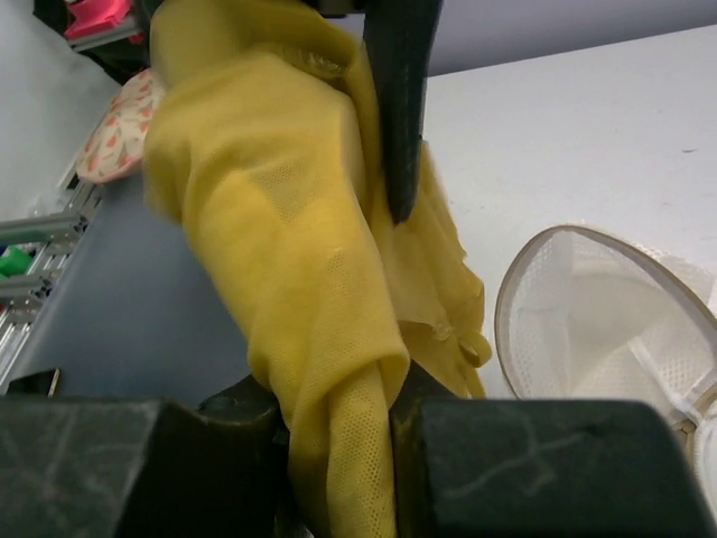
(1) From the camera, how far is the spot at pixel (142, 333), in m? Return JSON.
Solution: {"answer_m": 0.547}
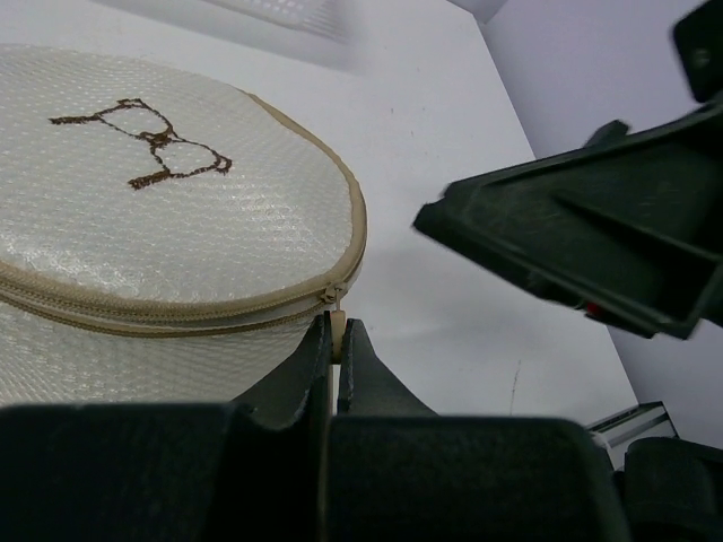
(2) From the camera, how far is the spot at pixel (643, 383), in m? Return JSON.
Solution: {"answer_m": 0.609}
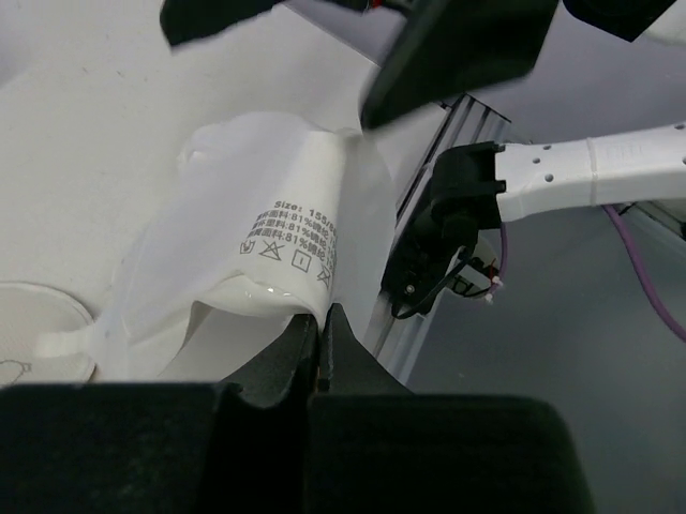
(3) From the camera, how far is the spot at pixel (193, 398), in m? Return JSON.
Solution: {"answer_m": 0.034}
